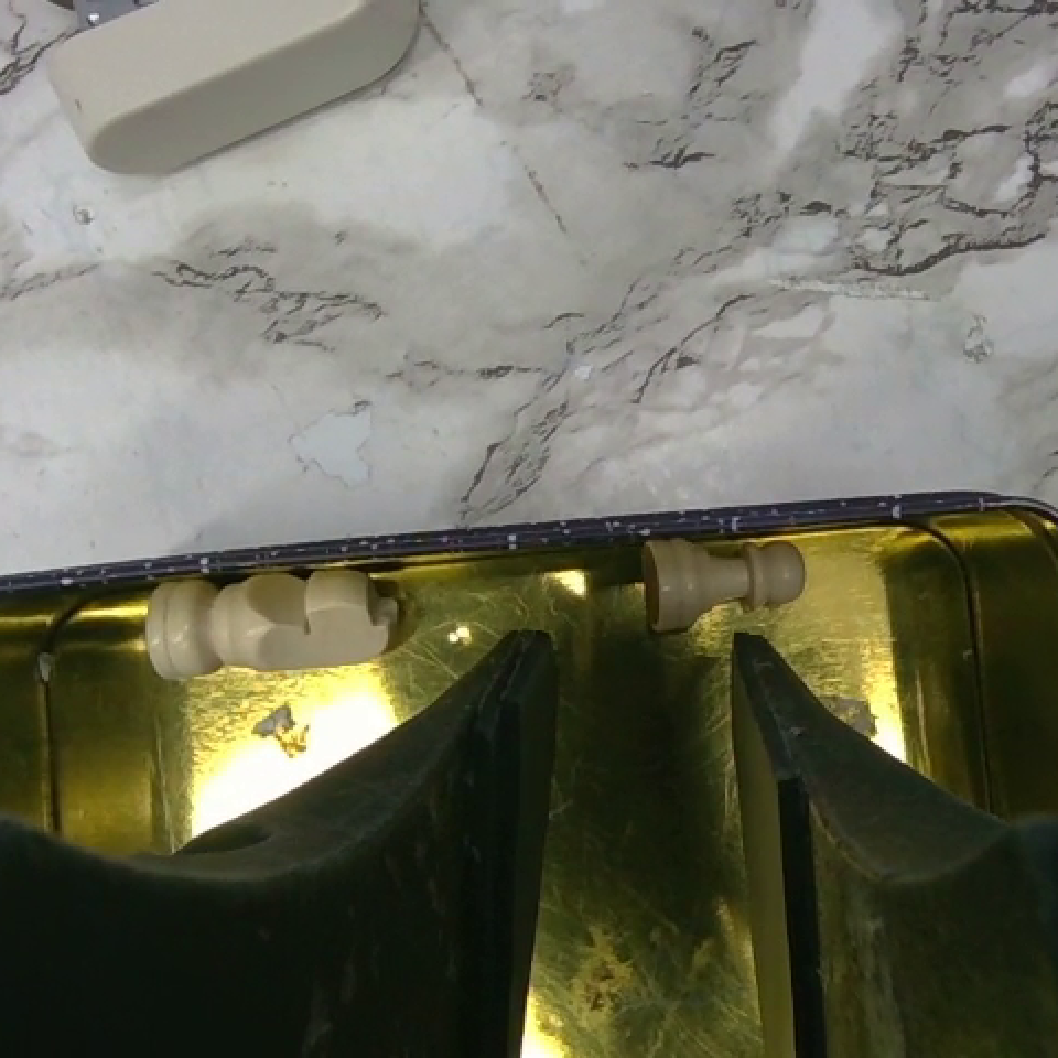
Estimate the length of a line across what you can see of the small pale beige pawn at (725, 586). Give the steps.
Actual size: about 2.9 cm
Edge pixels: (644, 586), (803, 586)
Apparent size = 803 - 644 = 159 px
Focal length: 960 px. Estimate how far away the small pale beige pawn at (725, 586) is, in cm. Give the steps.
Depth = focal length * actual size / apparent size = 960 * 2.9 / 159 = 17.5 cm
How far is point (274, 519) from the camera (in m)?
0.178
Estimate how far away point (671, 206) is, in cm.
18.6
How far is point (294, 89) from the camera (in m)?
0.172
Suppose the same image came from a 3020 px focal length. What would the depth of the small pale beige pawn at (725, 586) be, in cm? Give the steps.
Depth = focal length * actual size / apparent size = 3020 * 2.9 / 159 = 55.1 cm
